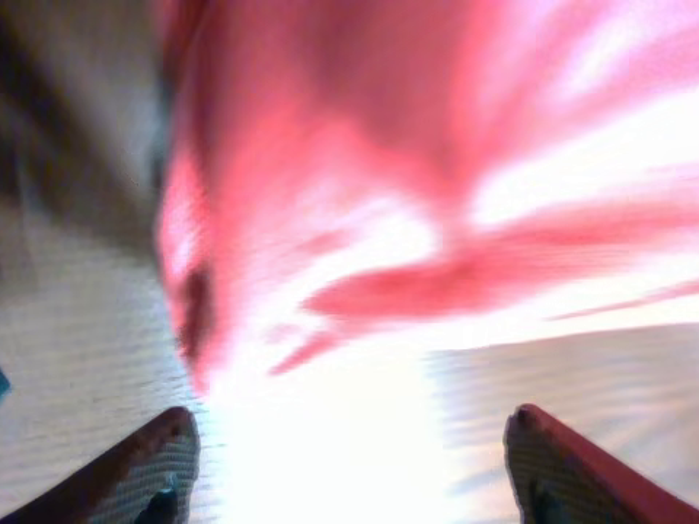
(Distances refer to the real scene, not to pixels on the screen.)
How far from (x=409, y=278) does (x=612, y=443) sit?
15.9 cm

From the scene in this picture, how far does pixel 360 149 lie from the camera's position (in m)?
0.10

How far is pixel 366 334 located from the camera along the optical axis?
131 millimetres

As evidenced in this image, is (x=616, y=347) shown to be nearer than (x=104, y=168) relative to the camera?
No

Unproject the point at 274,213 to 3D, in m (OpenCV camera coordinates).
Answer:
(-0.017, -0.011, 0.106)

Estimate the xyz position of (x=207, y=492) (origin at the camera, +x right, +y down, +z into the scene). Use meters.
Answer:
(-0.049, 0.080, 0.163)

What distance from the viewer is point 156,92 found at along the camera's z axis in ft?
0.29

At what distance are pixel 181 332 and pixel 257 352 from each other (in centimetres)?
2.0

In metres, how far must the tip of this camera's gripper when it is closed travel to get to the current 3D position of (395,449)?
0.09

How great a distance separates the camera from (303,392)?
14.6 cm

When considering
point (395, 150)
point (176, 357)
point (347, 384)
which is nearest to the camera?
point (395, 150)

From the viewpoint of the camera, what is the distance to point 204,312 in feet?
0.39

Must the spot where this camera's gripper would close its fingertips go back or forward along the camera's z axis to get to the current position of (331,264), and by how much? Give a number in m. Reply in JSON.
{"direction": "forward", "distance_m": 0.023}

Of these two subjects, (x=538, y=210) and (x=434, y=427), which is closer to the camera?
(x=538, y=210)

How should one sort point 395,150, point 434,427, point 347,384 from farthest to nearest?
1. point 434,427
2. point 347,384
3. point 395,150

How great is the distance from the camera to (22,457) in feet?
0.44

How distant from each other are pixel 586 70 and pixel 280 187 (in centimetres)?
7.5

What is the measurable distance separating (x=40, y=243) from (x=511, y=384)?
15.2cm

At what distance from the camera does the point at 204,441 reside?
0.15 m

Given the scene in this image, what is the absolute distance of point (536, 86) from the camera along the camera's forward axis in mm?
107

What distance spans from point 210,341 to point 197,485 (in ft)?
0.23

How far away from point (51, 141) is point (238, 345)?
0.06m

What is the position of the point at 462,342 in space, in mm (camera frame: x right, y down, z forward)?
(34, 25, 144)

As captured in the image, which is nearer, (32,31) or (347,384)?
(32,31)

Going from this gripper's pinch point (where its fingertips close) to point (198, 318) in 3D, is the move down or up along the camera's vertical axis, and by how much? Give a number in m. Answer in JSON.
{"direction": "up", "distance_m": 0.020}

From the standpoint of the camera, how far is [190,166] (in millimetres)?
99

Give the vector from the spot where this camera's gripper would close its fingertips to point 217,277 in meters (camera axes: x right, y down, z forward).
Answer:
(-0.031, -0.030, 0.016)
